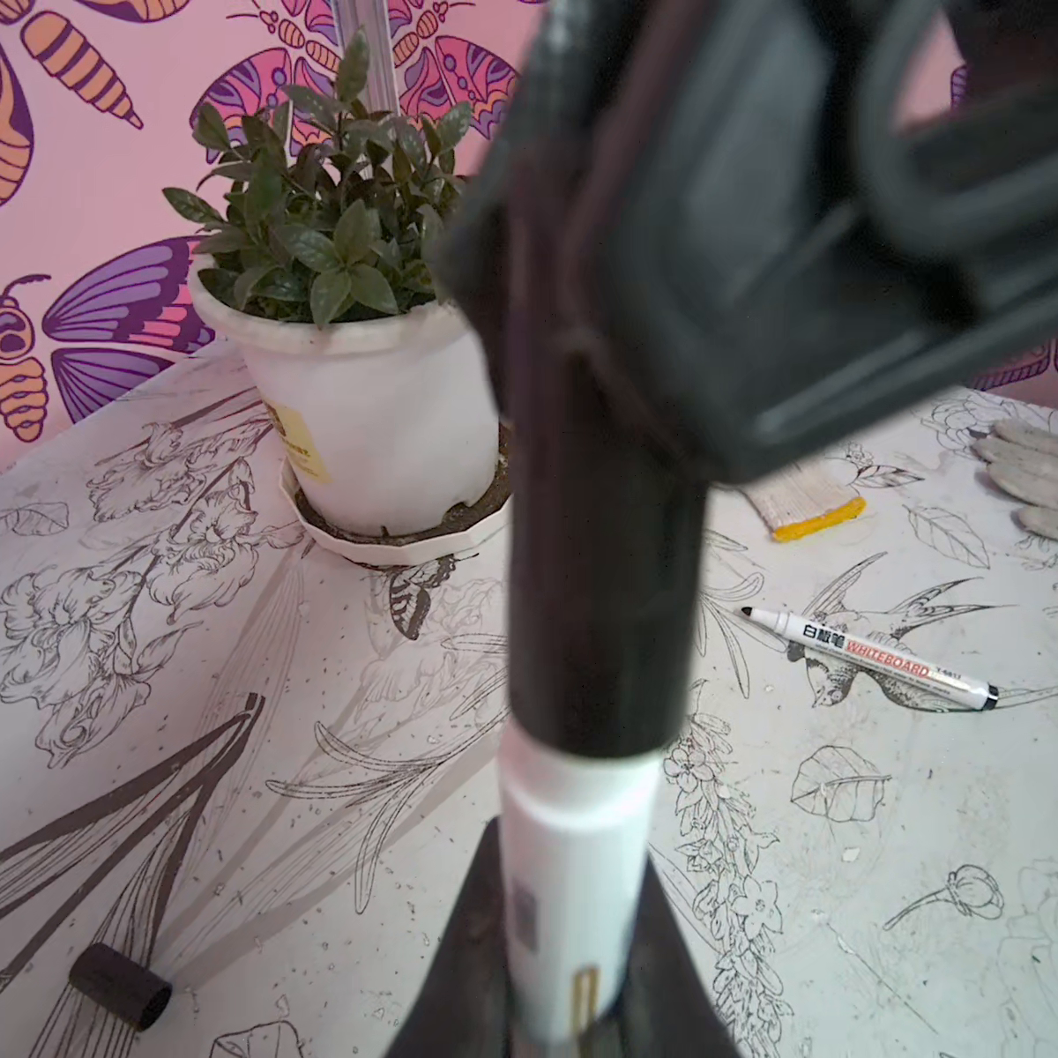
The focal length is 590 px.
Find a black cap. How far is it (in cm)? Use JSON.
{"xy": [108, 975], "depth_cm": 21.3}
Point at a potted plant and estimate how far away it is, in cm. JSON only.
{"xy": [278, 251], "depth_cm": 25.0}
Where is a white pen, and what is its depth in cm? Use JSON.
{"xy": [965, 692], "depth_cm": 29.7}
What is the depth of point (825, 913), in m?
0.24
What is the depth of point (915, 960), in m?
0.23
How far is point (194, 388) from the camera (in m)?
0.48
